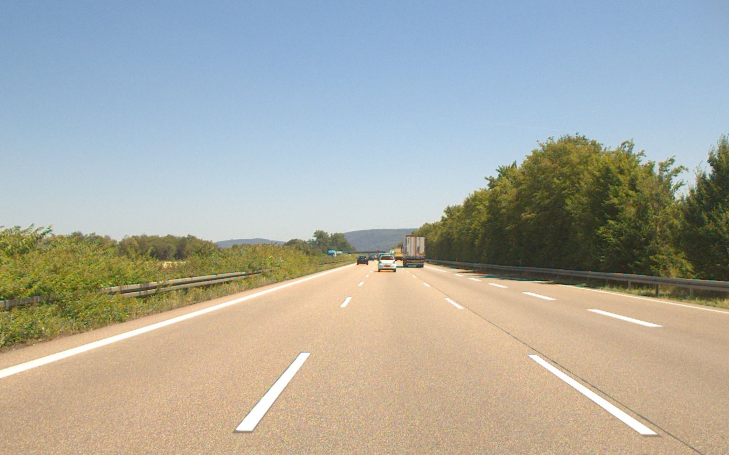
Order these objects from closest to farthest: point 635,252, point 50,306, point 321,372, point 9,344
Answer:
1. point 321,372
2. point 9,344
3. point 50,306
4. point 635,252

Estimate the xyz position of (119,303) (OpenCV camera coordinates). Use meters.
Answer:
(-5.53, 1.63, 19.44)

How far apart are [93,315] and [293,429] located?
11.0m

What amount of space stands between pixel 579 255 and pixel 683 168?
11354 mm

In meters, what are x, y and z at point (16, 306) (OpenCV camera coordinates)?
(-6.06, 1.31, 15.08)

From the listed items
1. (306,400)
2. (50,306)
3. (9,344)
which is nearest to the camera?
(306,400)

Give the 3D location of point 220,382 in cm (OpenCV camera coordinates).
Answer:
(-171, 176, 1014)

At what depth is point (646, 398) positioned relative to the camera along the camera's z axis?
357 inches

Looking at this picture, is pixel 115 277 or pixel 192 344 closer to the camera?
pixel 192 344

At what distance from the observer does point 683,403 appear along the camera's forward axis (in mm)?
8810

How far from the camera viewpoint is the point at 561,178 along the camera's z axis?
192 feet

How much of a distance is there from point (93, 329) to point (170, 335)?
1793mm

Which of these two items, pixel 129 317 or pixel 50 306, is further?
pixel 129 317

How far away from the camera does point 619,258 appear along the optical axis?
139 ft

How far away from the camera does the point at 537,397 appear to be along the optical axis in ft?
30.1

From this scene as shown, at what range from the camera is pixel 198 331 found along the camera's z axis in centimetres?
1710

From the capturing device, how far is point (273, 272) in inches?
1913

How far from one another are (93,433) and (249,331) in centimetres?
992

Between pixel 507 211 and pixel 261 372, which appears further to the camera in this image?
pixel 507 211

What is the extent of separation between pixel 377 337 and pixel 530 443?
917cm

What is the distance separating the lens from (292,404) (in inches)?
344

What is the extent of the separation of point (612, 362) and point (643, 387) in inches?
93.7

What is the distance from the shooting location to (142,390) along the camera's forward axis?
31.7 feet
